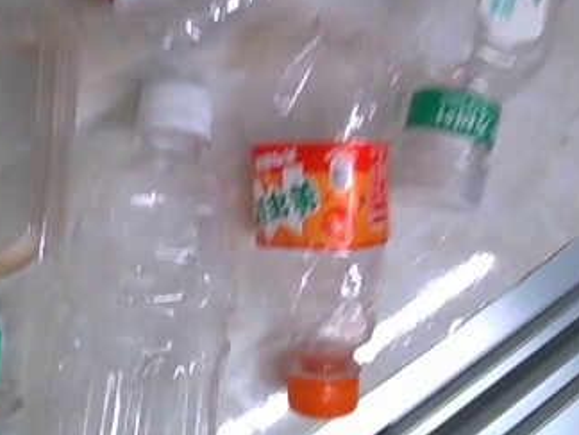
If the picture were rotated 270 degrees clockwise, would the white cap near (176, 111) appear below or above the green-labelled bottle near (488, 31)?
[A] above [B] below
B
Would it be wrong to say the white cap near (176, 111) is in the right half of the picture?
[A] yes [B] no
A
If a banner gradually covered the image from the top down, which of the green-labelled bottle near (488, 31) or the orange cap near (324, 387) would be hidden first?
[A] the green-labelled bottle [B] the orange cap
A
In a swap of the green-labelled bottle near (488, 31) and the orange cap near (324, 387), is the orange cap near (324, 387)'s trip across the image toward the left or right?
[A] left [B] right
B
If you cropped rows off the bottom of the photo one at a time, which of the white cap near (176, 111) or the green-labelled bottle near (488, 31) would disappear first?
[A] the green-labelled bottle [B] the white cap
B
